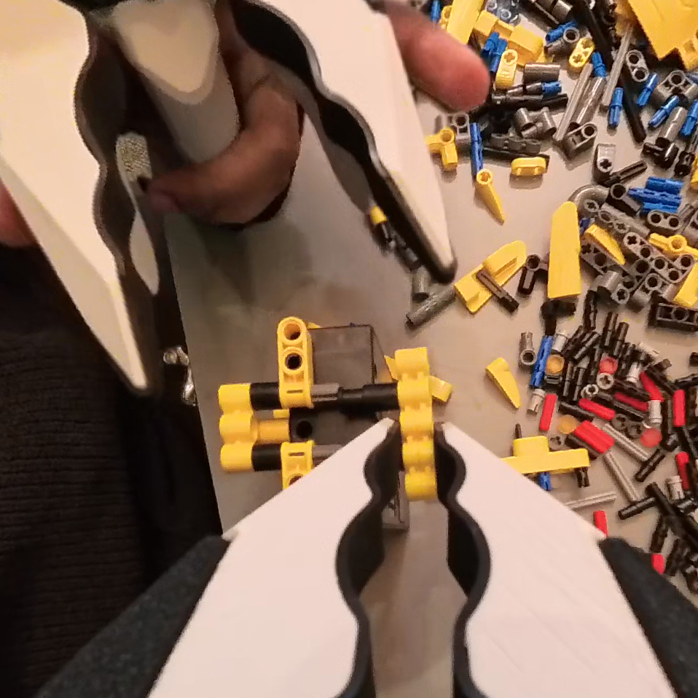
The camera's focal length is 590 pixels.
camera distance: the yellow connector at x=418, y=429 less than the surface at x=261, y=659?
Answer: no
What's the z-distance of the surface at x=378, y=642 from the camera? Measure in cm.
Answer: Around 23.5 cm.
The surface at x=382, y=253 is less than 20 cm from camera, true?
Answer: no
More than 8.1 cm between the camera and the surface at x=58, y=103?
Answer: yes
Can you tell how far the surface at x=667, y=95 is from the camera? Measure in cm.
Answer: Approximately 28.1 cm.
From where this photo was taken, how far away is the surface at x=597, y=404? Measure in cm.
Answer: The camera is 24.7 cm from the surface at x=597, y=404.
